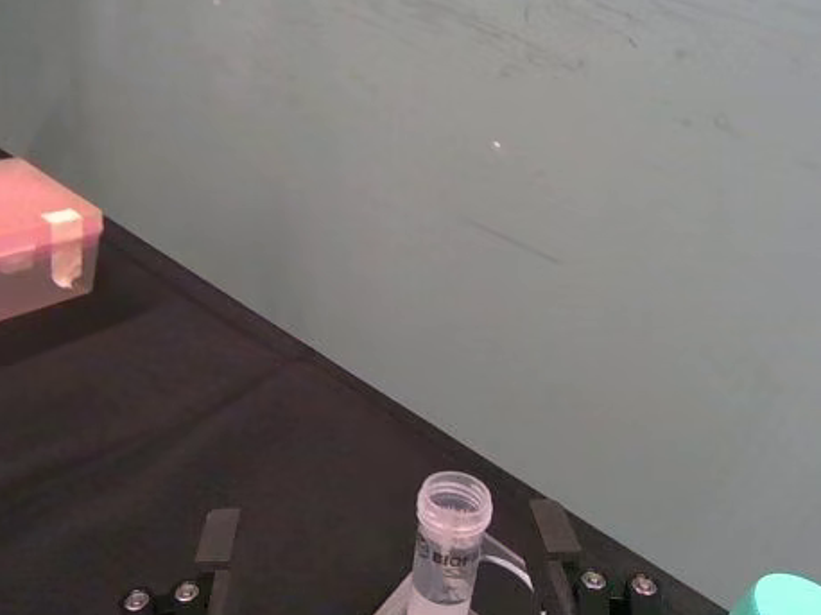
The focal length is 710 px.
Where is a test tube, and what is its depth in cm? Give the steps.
Pixel: (454, 502)
Endpoints: (412, 569), (475, 575)
Apparent size = √((475 - 412)² + (575 - 569)²) = 63 px
Physical size ≈ 1.5 cm
Distance = focal length × physical size / apparent size = 710 × 1.5 / 63 = 16.9 cm
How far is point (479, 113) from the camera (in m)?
0.69
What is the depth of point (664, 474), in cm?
70.3
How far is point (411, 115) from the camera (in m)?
0.73
